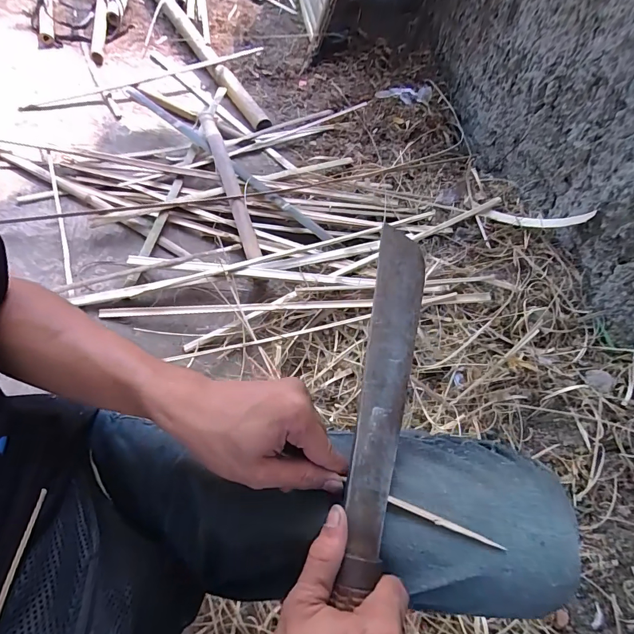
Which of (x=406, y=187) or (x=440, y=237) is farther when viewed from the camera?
(x=406, y=187)

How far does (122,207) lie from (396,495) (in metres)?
1.023

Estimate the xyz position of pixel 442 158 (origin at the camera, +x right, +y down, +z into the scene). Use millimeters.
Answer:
(420, -531, 1260)

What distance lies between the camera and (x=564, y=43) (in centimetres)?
94.4

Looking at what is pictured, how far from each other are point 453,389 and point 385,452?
585mm

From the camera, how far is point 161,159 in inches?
45.20

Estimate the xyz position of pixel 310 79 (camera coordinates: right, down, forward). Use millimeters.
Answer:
(-26, -938, 1489)

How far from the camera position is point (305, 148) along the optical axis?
4.237ft

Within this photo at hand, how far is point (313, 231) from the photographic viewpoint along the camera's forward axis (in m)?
1.059

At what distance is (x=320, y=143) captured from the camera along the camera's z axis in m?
1.294

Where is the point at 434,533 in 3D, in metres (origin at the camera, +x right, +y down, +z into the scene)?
(0.083, 0.153, 0.266)

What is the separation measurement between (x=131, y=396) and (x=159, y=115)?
4.172ft

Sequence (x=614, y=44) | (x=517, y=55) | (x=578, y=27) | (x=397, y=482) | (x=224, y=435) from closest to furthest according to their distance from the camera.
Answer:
(x=224, y=435)
(x=397, y=482)
(x=614, y=44)
(x=578, y=27)
(x=517, y=55)

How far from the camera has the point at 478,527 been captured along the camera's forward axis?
0.860ft

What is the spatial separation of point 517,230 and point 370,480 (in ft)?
3.155

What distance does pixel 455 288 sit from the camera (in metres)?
0.915

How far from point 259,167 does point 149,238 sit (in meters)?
0.444

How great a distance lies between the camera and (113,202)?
1.033 m

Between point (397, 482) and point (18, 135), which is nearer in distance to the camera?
point (397, 482)

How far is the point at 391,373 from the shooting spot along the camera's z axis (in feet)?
1.003

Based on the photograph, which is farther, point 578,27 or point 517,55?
point 517,55

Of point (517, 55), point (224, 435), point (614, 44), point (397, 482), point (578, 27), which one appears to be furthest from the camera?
point (517, 55)

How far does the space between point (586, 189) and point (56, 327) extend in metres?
1.104
